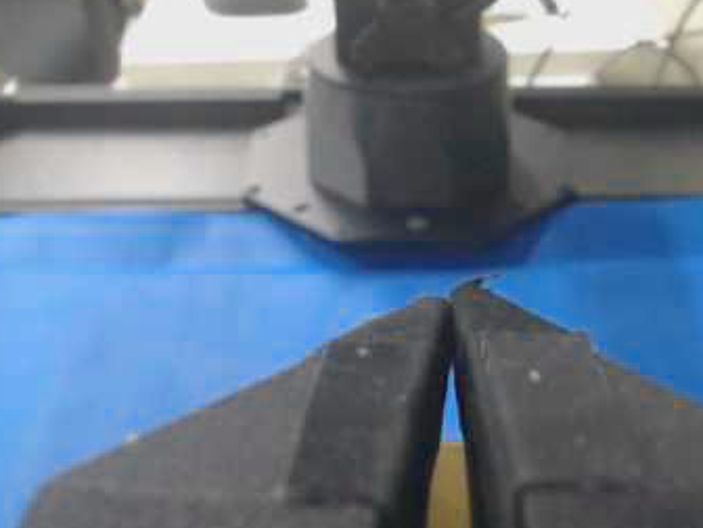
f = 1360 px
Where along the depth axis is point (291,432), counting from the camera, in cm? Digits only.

10.5

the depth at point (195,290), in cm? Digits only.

72.7

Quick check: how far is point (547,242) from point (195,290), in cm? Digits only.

19.3

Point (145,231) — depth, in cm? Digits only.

78.2

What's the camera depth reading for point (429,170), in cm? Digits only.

73.5

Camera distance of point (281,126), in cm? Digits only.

84.9

